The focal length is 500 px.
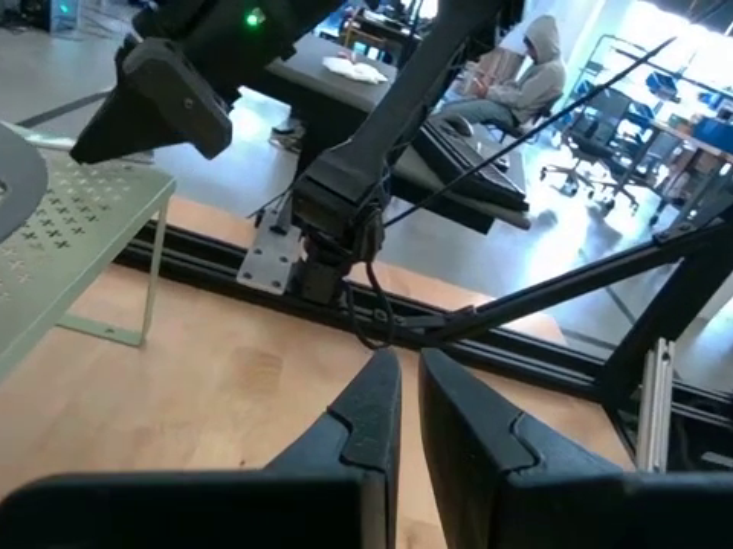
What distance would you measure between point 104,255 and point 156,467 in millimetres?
158

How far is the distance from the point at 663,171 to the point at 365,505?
4794mm

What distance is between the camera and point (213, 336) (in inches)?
17.81

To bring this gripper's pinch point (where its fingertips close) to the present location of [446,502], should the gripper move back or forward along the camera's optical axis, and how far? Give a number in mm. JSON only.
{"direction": "back", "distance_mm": 27}

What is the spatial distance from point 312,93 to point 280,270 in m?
0.456

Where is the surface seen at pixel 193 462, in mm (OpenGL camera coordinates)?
(-120, -131, -338)

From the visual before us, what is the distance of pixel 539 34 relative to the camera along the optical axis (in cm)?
332.5

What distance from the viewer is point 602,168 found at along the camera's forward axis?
4396 millimetres

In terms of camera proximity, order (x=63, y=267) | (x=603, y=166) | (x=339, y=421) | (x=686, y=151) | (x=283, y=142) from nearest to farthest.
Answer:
(x=339, y=421), (x=63, y=267), (x=283, y=142), (x=686, y=151), (x=603, y=166)

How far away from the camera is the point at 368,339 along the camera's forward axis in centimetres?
52.6

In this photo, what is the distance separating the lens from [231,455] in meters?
0.353

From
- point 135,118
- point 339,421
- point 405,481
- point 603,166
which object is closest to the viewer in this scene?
point 339,421

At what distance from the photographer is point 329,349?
1.613 feet

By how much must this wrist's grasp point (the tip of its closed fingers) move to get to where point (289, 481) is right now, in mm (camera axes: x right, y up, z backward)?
(-14, 5, 74)

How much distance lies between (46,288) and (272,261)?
34.2 centimetres

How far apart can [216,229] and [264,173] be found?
247.9cm

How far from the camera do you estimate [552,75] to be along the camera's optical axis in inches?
133.69

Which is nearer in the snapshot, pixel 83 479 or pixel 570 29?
pixel 83 479

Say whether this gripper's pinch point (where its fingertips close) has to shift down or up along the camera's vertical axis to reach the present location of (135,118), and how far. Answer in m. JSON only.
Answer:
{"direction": "up", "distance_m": 0.110}

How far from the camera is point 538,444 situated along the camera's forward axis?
0.064m

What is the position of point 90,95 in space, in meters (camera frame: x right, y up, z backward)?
(-1.794, 1.167, -3.174)

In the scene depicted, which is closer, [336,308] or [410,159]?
[336,308]

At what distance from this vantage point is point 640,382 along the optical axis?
1.817ft

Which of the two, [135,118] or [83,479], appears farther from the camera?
[135,118]

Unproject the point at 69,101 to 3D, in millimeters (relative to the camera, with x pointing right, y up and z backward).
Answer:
(-1801, 1051, -2952)

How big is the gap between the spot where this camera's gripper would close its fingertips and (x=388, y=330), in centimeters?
41.9

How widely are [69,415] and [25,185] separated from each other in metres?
0.261
